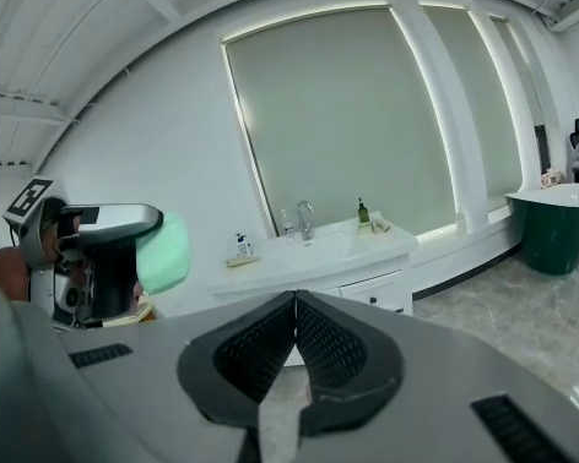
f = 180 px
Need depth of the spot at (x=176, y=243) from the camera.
around 0.156 m
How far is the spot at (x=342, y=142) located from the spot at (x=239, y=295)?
around 1.208 m
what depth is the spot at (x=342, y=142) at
around 1.234 m
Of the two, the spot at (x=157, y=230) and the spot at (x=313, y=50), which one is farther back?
the spot at (x=313, y=50)
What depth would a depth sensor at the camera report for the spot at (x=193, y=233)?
around 1.400 m
